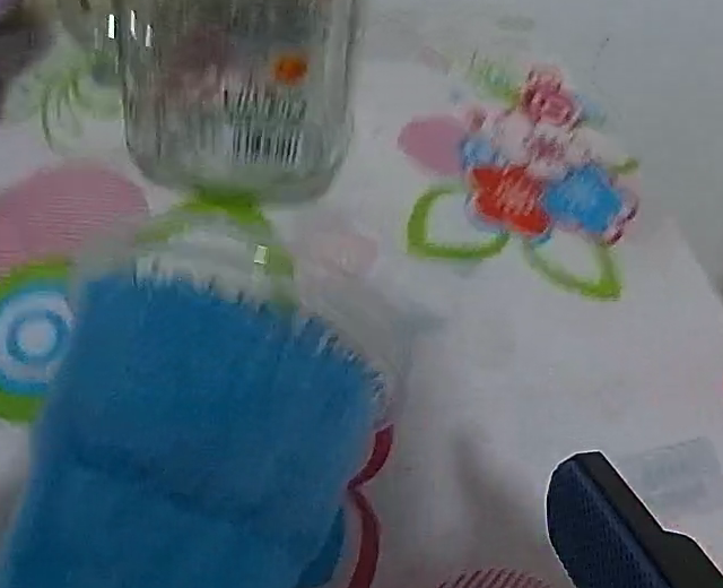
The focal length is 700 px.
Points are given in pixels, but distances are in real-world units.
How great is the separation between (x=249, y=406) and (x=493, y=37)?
271mm

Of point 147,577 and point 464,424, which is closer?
point 147,577

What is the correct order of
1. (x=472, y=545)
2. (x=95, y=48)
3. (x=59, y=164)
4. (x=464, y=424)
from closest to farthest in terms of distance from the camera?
(x=472, y=545)
(x=464, y=424)
(x=59, y=164)
(x=95, y=48)

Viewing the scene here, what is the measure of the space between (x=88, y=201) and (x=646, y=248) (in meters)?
0.199

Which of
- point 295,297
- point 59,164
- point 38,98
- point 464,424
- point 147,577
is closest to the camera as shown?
point 147,577

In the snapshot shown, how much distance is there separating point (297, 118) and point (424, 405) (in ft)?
0.293

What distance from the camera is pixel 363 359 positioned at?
0.637 feet

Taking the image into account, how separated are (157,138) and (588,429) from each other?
15.9 cm

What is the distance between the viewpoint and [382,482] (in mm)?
171

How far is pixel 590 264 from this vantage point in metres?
0.231

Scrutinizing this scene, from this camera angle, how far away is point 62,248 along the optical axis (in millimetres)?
205

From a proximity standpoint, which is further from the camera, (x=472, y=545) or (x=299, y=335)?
(x=472, y=545)

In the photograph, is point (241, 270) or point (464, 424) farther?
point (241, 270)

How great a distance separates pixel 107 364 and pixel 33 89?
0.642ft

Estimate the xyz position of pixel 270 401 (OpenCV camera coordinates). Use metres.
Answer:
(-0.015, 0.018, 0.116)

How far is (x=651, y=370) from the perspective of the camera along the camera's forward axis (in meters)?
0.205

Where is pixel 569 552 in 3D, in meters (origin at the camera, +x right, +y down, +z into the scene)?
(0.036, 0.043, 0.107)

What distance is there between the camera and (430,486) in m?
0.172

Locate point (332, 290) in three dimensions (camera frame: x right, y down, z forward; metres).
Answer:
(-0.009, -0.001, 0.209)

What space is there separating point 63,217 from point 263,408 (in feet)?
0.442

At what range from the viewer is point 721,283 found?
628mm

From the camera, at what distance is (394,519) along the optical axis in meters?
0.164

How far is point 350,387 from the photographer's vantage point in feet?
0.411
